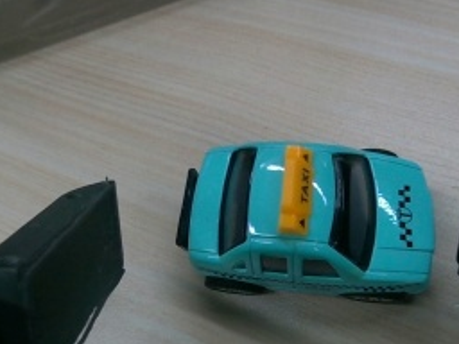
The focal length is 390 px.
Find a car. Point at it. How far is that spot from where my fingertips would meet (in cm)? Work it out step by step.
Where the fingertips would meet: pixel (284, 194), depth ≈ 11.2 cm
Car: pixel (305, 221), depth ≈ 8.3 cm
Ahead = object depth - fingertip depth = 8.3 - 11.2 = -2.9 cm
Right of the fingertips ≈ 0.2 cm
Down from the fingertips ≈ 0.4 cm
Total distance = √(ahead² + right² + down²) = √((-2.9)² + 0.2² + 0.4²) = 2.9 cm
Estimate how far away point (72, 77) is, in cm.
15.5
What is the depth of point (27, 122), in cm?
14.9
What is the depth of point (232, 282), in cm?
10.2
